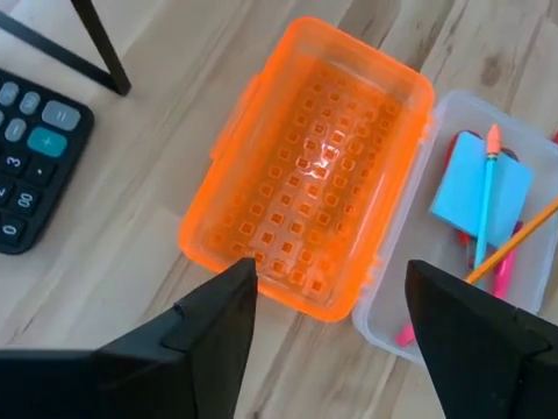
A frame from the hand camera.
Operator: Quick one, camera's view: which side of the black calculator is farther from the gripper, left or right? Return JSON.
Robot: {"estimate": "left"}
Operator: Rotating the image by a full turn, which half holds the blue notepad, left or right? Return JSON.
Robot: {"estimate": "right"}
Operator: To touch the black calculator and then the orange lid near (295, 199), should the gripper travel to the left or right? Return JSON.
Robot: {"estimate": "right"}
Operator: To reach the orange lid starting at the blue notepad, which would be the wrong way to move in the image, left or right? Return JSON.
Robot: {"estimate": "right"}
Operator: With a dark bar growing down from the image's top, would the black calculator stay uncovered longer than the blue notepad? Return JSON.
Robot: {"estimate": "no"}
